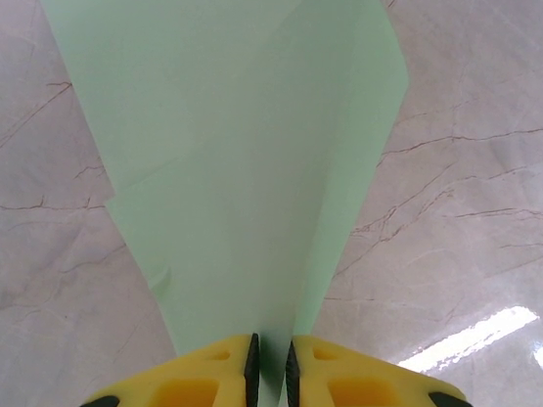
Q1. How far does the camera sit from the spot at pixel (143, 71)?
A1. 120 millimeters

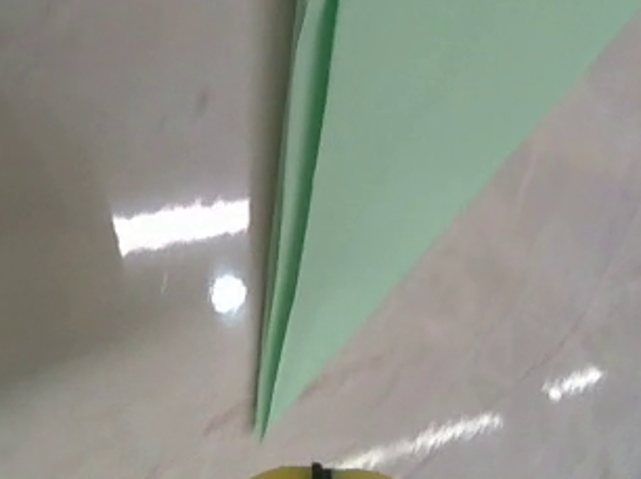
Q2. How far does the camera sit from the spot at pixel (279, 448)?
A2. 136 millimeters

